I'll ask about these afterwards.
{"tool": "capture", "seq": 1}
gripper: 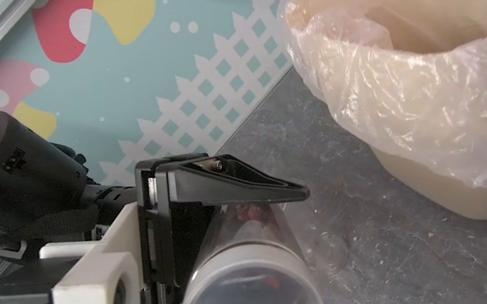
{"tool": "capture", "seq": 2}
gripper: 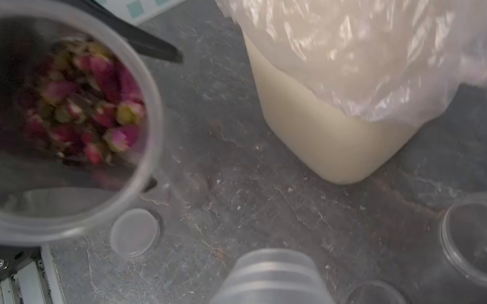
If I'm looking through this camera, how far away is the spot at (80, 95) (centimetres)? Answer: 14.1
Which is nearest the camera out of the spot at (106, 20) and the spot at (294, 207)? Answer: spot at (106, 20)
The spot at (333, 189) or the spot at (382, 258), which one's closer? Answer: spot at (382, 258)
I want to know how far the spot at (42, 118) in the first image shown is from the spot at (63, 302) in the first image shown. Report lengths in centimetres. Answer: 60.7
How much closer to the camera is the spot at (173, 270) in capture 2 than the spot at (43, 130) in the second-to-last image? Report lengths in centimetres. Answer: 27.9
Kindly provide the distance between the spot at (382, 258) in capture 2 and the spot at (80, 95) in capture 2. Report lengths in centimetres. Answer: 31.3
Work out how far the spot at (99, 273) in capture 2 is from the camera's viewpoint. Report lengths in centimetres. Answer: 37.1
